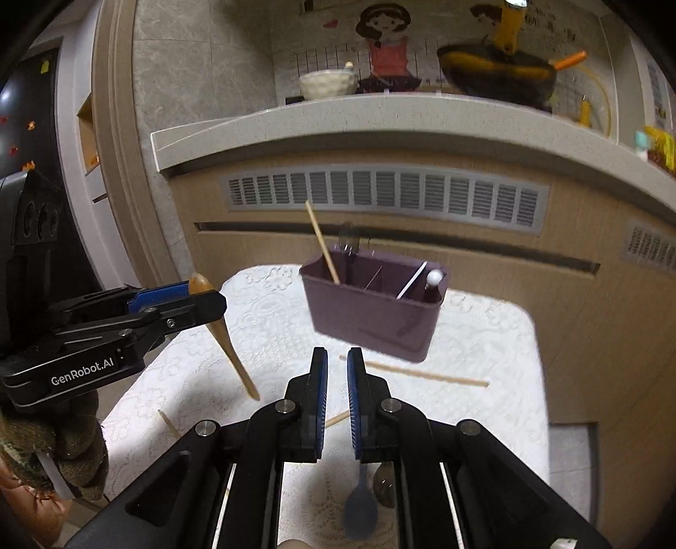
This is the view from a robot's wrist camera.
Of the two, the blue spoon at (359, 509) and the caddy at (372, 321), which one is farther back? The caddy.
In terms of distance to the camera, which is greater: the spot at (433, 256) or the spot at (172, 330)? The spot at (433, 256).
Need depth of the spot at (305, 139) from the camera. 14.2 inches.
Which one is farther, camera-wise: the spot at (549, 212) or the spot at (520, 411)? The spot at (549, 212).
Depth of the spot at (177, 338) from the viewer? 15.3 inches.
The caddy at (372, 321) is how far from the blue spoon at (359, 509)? 8.5 inches.
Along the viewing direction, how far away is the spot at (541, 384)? 9.9 inches.
